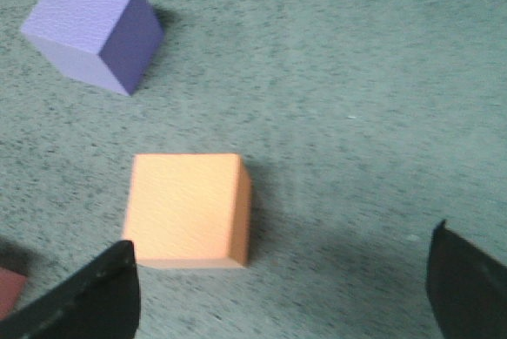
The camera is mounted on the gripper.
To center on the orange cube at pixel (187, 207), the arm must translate left.
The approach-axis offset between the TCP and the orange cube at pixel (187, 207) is 11.1cm.
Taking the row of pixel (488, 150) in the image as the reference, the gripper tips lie below it.
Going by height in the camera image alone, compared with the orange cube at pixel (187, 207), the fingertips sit lower.
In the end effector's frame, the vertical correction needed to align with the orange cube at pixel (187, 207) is 4.2cm down.
